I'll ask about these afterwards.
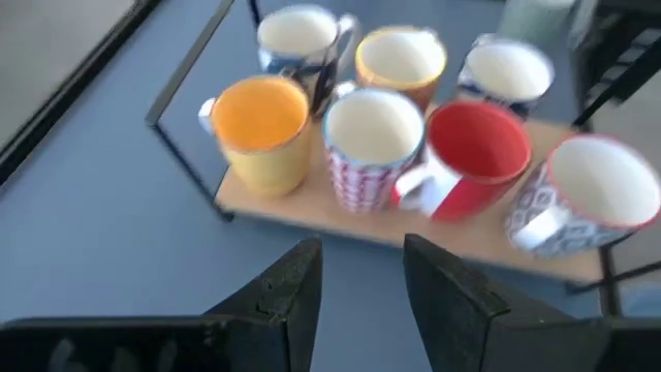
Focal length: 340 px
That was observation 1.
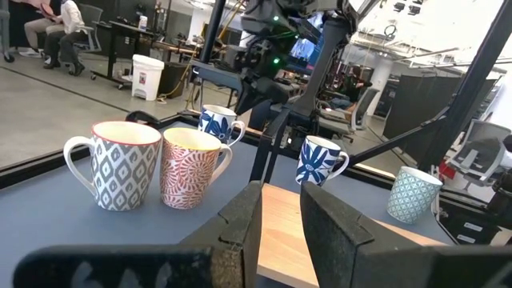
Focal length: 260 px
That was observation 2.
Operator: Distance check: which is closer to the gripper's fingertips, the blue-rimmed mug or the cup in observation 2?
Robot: cup
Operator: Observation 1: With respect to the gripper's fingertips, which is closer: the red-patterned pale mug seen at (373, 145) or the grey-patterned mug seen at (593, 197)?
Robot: red-patterned pale mug
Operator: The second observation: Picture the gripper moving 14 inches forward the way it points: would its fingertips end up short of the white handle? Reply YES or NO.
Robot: NO
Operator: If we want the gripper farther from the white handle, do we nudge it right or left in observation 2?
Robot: right
